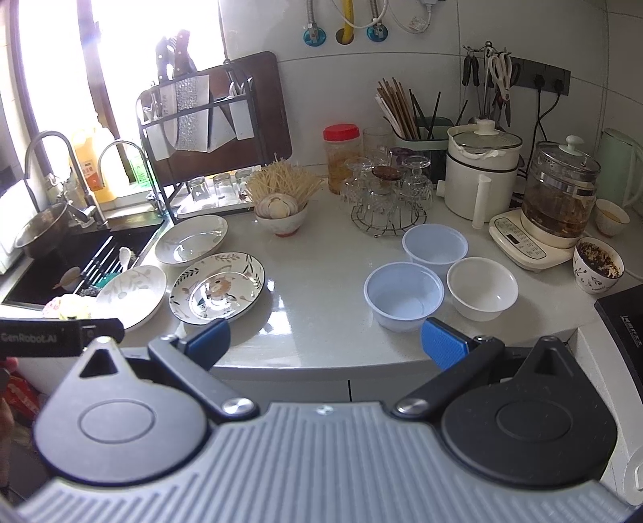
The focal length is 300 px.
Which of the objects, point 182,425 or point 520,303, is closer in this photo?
point 182,425

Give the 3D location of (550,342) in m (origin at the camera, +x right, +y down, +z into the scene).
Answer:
(0.073, 0.031, 0.072)

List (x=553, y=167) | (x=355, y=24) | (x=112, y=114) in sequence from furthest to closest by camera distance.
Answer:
1. (x=112, y=114)
2. (x=355, y=24)
3. (x=553, y=167)

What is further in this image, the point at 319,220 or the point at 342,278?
the point at 319,220

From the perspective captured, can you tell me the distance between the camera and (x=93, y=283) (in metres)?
0.68

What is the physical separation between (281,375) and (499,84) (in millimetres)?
756

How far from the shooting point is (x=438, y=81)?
0.66 metres

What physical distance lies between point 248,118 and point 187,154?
0.23m

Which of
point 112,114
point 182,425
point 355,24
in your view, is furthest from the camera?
point 112,114

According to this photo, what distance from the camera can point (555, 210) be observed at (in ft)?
1.40

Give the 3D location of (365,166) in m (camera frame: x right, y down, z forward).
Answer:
(0.079, -0.161, 0.573)

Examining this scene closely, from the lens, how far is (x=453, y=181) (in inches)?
23.62

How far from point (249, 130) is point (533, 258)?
0.64 metres

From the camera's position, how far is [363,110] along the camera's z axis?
0.72 meters

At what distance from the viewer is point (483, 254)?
1.713 ft

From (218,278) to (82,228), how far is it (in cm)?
76.6

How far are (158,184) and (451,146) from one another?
0.70 meters

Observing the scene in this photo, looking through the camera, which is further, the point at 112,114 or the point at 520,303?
the point at 112,114

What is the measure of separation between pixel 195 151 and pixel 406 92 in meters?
0.58

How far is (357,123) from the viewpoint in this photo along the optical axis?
0.74 m

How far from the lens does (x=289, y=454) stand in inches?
1.66

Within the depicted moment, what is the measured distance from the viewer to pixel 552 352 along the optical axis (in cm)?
6.9

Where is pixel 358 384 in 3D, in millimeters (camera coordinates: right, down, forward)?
(47, 194, 390)
